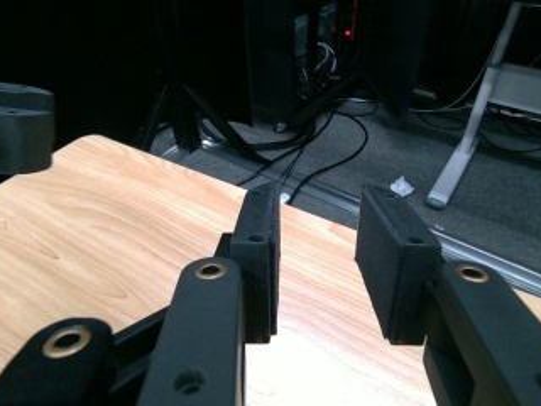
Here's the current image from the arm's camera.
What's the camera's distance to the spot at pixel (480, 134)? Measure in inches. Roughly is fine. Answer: The camera is 62 in from the spot at pixel (480, 134).
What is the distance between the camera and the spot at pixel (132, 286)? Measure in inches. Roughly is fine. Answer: Depth: 14 in.
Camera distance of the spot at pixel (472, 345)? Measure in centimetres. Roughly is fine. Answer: About 5 cm.
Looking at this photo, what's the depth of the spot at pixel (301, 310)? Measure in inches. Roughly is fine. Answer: 13 in from the camera.
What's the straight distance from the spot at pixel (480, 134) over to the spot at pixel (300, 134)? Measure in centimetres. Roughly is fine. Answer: About 80 cm, straight-line.
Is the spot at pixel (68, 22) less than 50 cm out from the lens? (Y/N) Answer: N.
